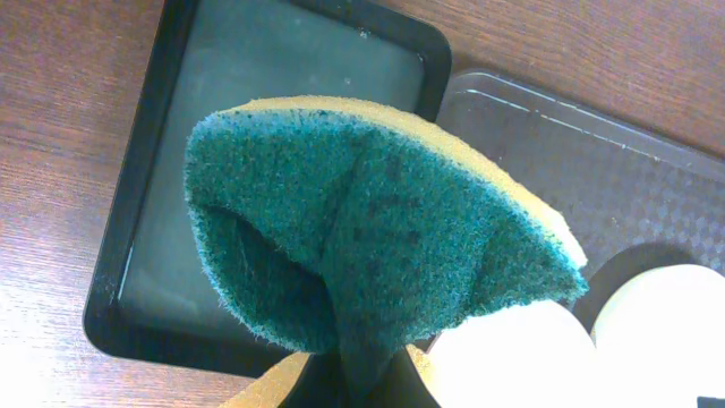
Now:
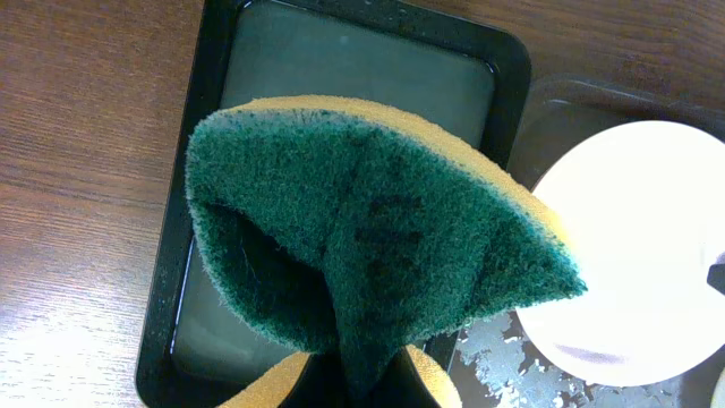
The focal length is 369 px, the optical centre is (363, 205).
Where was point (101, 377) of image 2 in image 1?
[39, 331]
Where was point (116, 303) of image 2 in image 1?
[60, 254]
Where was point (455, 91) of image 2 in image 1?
[391, 75]
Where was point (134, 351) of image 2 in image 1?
[77, 304]
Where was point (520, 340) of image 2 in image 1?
hidden
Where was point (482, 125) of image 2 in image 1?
[412, 106]
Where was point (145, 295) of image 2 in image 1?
[94, 248]
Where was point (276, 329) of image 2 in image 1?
on the gripper
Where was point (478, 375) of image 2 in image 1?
hidden
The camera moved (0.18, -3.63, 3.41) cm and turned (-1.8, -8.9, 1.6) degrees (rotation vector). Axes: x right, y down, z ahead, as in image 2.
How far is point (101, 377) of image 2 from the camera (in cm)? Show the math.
In image 1: (39, 331)
Lens distortion: small
Without the rotation = (39, 331) rotated by (1.8, 8.9, -1.6) degrees = (134, 312)
Parallax in y = 312 − 377 = -65 px
Pixels from centre = 312 − 205 = 107 px
Depth = (focal length × move down − pixels from centre × move ahead) / parallax = (369 × (-3.63) − 107 × 3.41) / (-65) = (-1339.47 − 364.87) / (-65) = -1704.34 / (-65) = 26.2 cm
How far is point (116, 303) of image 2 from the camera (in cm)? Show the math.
In image 1: (60, 254)
Lens distortion: small
Without the rotation = (60, 254) rotated by (1.8, 8.9, -1.6) degrees = (148, 245)
Parallax in y = 245 − 303 = -58 px
Pixels from centre = 245 − 205 = 40 px
Depth = (focal length × move down − pixels from centre × move ahead) / parallax = (369 × (-3.63) − 40 × 3.41) / (-58) = (-1339.47 − 136.4) / (-58) = -1475.87 / (-58) = 25.4 cm
